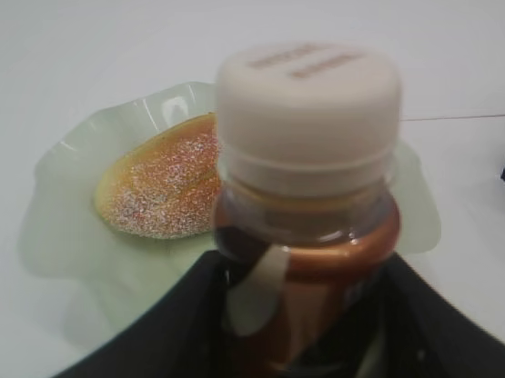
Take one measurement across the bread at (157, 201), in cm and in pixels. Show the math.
Physical size ≈ 5.8 cm
Edges: (153, 137), (160, 238)
Apparent size = √((160 - 153)² + (238 - 137)²) = 101 px
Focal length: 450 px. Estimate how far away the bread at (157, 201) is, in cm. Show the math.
Depth = focal length × physical size / apparent size = 450 × 5.8 / 101 = 25.8 cm
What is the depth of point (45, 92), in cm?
41.8
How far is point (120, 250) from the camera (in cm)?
25.2
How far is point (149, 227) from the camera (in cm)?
25.2
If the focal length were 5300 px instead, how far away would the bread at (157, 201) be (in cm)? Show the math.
Depth = focal length × physical size / apparent size = 5300 × 5.8 / 101 = 304.4 cm
